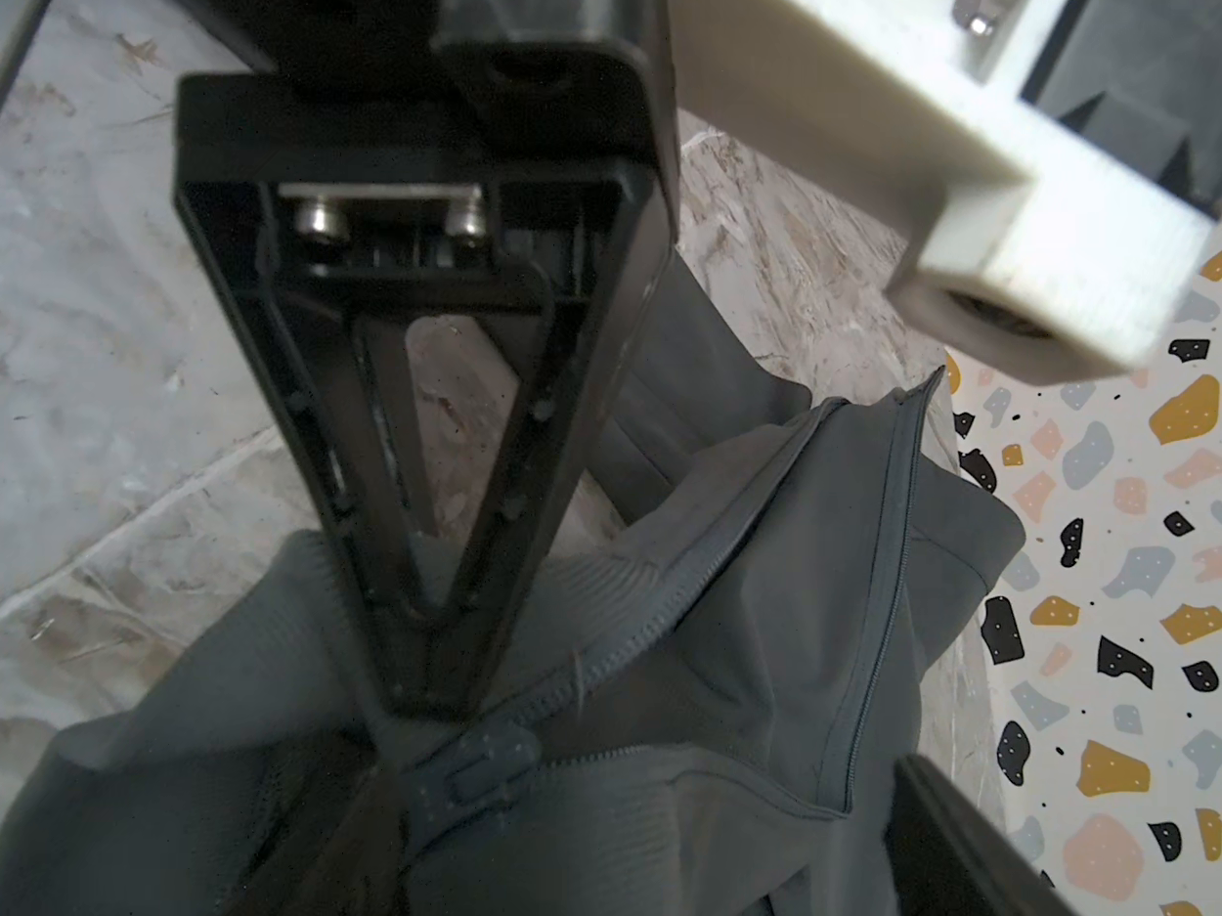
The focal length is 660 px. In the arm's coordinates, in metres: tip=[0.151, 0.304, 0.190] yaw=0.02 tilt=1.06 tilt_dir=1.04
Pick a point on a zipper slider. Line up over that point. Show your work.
Zipper slider: at (478, 771)
Going straight down, the gripper lands at: (591, 785)
Gap right in the image ≈ -0.015 m
Gap up in the image ≈ 0.002 m
Image right, in the arm's axes = (cos(yaw), sin(yaw)) = (cos(0.02), sin(0.02)) = (1.000, 0.020)
Image up, in the arm's axes = (-sin(yaw), cos(yaw)) = (-0.020, 1.000)
Move = gap right × image right + gap up × image up = -0.015 × (1.000, 0.020) + 0.002 × (-0.020, 1.000) = (-0.015, 0.002) m
New position = tip + move = (0.151, 0.304) + (-0.015, 0.002) = (0.136, 0.306) m
Distance to move = √((-0.015)² + 0.002²) = 0.015 m
Lined up before the move (within 0.02 m)? 0.015 < 0.02, so yes
